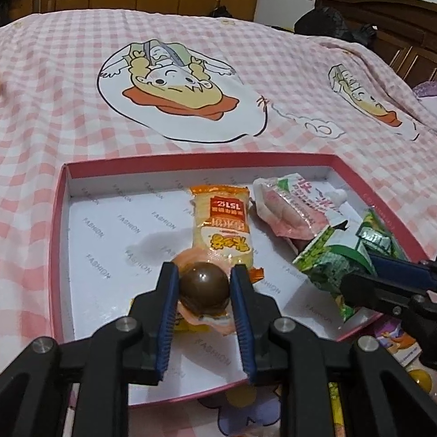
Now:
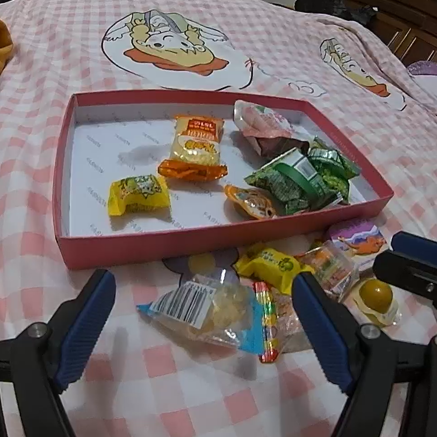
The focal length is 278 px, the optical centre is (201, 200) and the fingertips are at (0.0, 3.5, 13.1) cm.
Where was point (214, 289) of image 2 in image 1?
out of view
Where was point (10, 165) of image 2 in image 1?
out of view
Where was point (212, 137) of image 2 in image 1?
[241, 227]
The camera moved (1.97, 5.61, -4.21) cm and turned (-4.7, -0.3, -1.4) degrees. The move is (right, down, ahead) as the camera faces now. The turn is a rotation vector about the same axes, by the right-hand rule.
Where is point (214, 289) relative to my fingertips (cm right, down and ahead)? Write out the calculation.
Same point in image 1: out of view, so can't triangulate
Depth: about 12.9 cm
Right of the camera: about 0.6 cm
Down from the camera: about 4.3 cm
Offset = (right, down, depth) - fingertips = (0.6, 4.3, 12.9) - (0.0, 3.5, 13.1) = (0.6, 0.8, -0.2) cm
Between the fingers? yes
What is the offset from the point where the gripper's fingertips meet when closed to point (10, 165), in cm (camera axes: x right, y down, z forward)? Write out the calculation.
Same point in image 1: out of view, so can't triangulate
Depth: about 18.3 cm
Right of the camera: about -15.3 cm
Down from the camera: about -2.8 cm
Offset = (right, down, depth) - fingertips = (-15.3, -2.8, 18.3) - (0.0, 3.5, 13.1) = (-15.3, -6.3, 5.2) cm
Between the fingers? no
